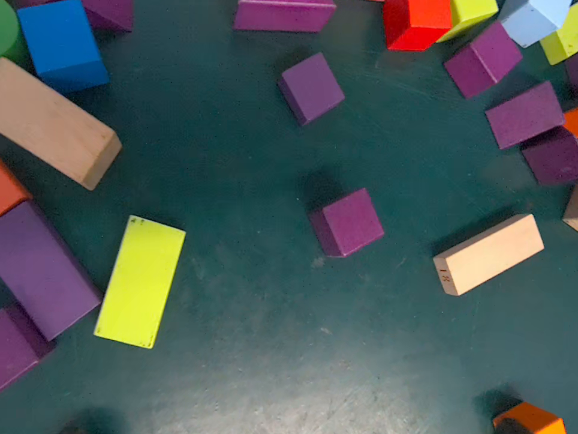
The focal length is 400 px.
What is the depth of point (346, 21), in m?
0.263
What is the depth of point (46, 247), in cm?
19.8
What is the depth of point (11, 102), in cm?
18.6
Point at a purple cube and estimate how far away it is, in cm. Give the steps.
Location: (348, 226)
Edges: (336, 201), (359, 249)
Size in pixels = sqrt((359 - 336)^2 + (249 - 201)^2) = 53 px
Actual size: about 2.8 cm
Distance from the camera = focal length * actual size / size in pixels = 400 * 2.8 / 53 = 21.1 cm
